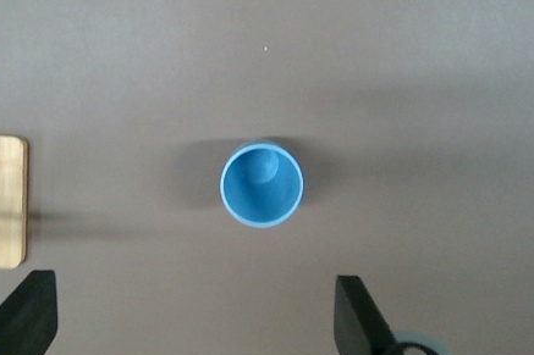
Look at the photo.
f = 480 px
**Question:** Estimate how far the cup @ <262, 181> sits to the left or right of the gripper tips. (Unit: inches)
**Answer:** Right by 2.0 inches.

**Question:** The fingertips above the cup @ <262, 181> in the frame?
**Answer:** No.

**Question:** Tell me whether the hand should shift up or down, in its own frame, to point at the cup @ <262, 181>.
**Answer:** Down.

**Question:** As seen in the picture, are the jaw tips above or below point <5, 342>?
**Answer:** Above.

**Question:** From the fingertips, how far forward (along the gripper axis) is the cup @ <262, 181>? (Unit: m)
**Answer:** Approximately 0.387 metres.

